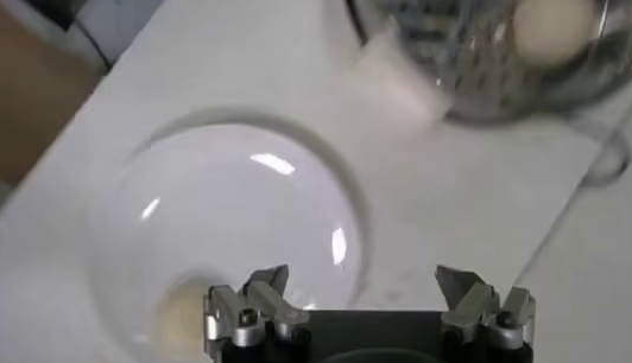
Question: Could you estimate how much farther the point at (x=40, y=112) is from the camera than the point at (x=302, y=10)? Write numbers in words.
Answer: Seventy-one centimetres.

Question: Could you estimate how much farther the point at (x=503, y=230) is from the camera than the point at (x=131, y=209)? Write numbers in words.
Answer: Eight centimetres.

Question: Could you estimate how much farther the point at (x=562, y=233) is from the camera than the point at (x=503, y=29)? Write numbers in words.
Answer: Eighteen centimetres.

